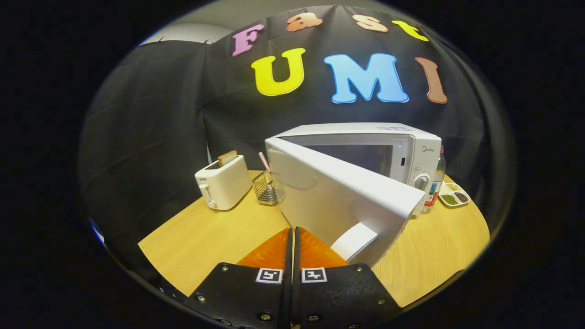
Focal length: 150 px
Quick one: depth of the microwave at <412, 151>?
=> 23.4 centimeters.
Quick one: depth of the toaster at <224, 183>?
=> 45.3 centimeters.
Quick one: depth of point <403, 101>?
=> 45.5 centimeters.
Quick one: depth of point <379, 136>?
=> 26.8 centimeters.
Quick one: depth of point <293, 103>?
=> 66.1 centimeters.
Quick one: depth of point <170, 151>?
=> 62.6 centimeters.
